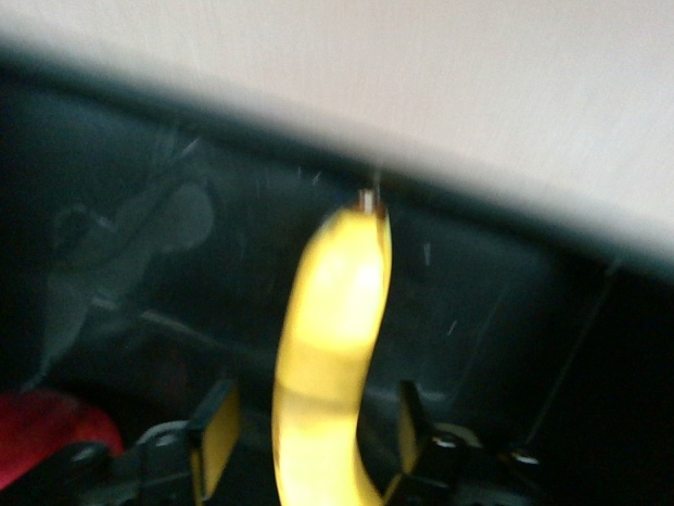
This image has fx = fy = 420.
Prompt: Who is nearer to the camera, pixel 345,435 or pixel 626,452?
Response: pixel 345,435

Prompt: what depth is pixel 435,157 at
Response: roughly 16.9 cm

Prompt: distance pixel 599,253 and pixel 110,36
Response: roughly 21.6 cm

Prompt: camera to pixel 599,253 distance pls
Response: roughly 17.5 cm

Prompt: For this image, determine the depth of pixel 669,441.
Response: roughly 19.4 cm

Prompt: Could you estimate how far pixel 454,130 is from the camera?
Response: roughly 16.6 cm

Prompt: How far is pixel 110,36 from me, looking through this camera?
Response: roughly 16.4 cm

